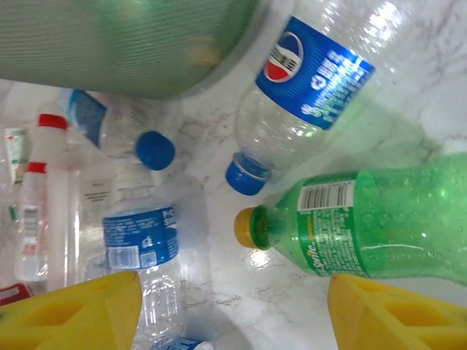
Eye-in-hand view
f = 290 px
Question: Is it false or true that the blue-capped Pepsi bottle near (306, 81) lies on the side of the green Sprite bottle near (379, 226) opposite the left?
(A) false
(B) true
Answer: A

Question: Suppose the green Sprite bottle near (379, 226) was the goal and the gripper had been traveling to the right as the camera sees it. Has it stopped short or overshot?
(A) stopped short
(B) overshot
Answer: A

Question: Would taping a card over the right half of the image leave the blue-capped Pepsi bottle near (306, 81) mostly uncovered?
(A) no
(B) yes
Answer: A

